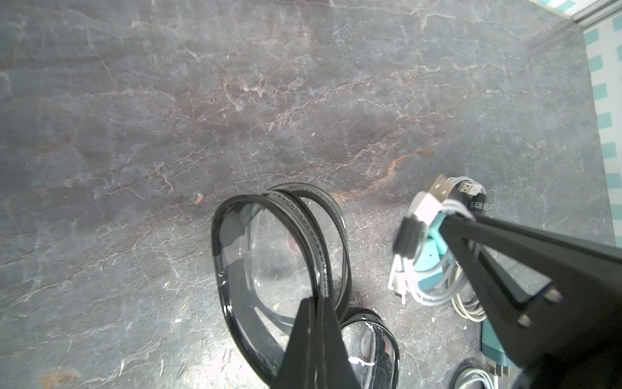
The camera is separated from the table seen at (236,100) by 0.202 meters.
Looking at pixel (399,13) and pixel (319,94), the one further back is pixel (399,13).
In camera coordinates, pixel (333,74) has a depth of 0.240 meters.
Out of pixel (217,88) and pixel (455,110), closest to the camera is pixel (217,88).
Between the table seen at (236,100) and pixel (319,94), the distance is 0.086 meters.
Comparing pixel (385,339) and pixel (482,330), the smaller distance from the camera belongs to pixel (385,339).
